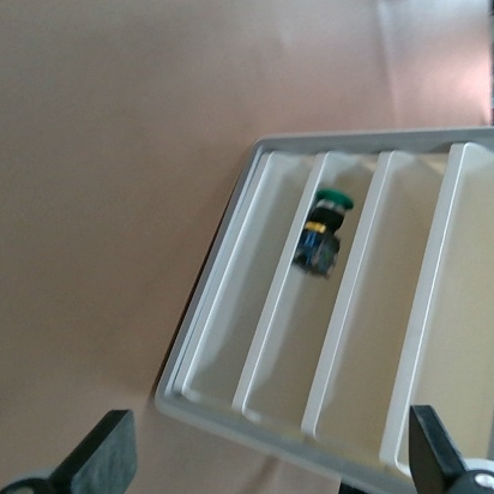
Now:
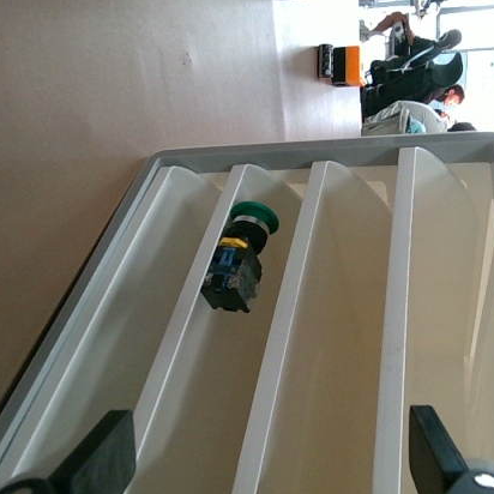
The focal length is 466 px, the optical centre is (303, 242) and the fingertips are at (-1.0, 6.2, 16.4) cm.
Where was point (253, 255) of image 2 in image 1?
[330, 236]
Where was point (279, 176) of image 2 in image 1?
[357, 159]
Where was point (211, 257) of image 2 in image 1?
[299, 236]
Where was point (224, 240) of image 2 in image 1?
[308, 224]
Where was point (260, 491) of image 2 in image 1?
[322, 414]
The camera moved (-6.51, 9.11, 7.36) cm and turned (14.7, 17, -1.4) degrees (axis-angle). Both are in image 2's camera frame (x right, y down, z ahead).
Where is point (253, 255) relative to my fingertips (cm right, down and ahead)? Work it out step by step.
In image 1: (330, 236)
Lens distortion: small
Without the rotation = (330, 236) rotated by (-14.7, -17, 1.4) degrees = (186, 359)
Disparity in y = 359 - 255 = 104 px
Pixels from centre = 359 - 242 = 117 px
Depth = (focal length · move down - pixels from centre · move ahead) / disparity = (466 · 9.11 - 117 · 7.36) / 104 = (4245.26 - 861.12) / 104 = 3384.14 / 104 = 32.5 cm
Right of the camera = (x - centre x) · depth / focal length = (253 - 303) · 32.5 / 466 = -3.5 cm
Down from the camera = (y - centre y) · depth / focal length = (255 - 242) · 32.5 / 466 = 0.9 cm
From the fingertips = (right, down, depth) - fingertips = (-3.5, 0.9, 32.5) - (-1.0, 6.2, 16.4) = (-2.5, -5.3, 16.1) cm
Would closing now pinch that exact spot? no
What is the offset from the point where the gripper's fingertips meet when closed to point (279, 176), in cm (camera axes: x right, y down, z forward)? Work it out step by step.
In image 1: (357, 159)
Lens distortion: small
Without the rotation = (357, 159) rotated by (-14.7, -17, 1.4) degrees = (218, 280)
Disparity in y = 280 - 176 = 104 px
Pixels from centre = 280 - 242 = 38 px
Depth = (focal length · move down - pixels from centre · move ahead) / disparity = (466 · 9.11 - 38 · 7.36) / 104 = (4245.26 - 279.68) / 104 = 3965.58 / 104 = 38.1 cm
Right of the camera = (x - centre x) · depth / focal length = (279 - 303) · 38.1 / 466 = -2.0 cm
Down from the camera = (y - centre y) · depth / focal length = (176 - 242) · 38.1 / 466 = -5.4 cm
From the fingertips = (right, down, depth) - fingertips = (-2.0, -5.4, 38.1) - (-1.0, 6.2, 16.4) = (-1.0, -11.6, 21.7) cm
Would closing now pinch that exact spot? no
